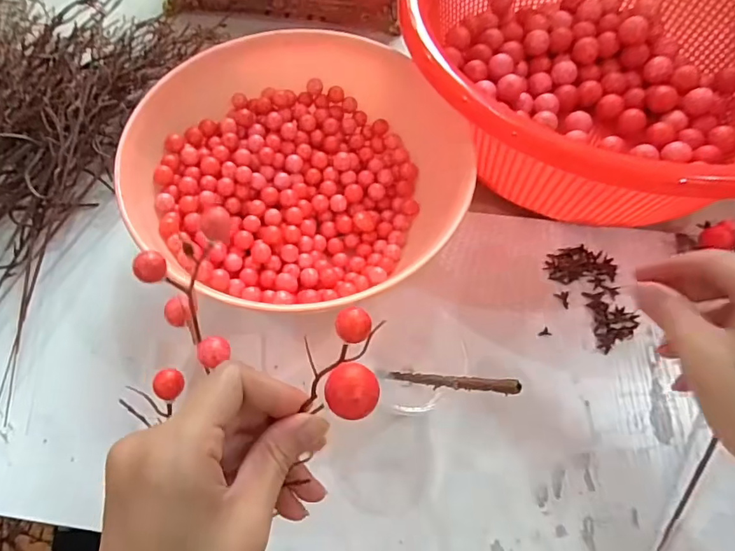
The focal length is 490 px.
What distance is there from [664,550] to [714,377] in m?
0.148

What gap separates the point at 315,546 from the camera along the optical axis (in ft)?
0.992

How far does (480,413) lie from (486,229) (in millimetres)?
154

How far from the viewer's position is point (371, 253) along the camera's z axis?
390 mm

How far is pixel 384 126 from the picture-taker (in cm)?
42.0

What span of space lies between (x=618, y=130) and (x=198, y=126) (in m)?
0.379

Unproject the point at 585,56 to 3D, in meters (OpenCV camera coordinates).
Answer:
(0.204, -0.207, 0.486)

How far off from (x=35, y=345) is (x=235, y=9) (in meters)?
0.426

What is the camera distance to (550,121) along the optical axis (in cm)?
46.3

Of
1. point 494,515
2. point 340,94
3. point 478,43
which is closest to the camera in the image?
point 494,515

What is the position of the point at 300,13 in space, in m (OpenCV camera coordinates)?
(-0.078, -0.300, 0.554)

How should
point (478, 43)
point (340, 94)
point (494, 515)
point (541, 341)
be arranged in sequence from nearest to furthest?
point (494, 515)
point (541, 341)
point (340, 94)
point (478, 43)

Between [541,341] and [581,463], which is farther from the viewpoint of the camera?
[541,341]

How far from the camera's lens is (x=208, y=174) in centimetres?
37.5

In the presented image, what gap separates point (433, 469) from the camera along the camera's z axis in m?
0.328

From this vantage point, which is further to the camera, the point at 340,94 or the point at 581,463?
the point at 340,94

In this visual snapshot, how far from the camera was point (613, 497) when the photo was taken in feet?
1.086

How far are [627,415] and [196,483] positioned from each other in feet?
1.009

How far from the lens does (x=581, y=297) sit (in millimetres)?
395

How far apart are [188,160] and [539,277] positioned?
0.291m

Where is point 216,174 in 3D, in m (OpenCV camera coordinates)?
(-0.120, -0.080, 0.378)

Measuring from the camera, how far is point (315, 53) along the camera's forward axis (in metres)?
0.407
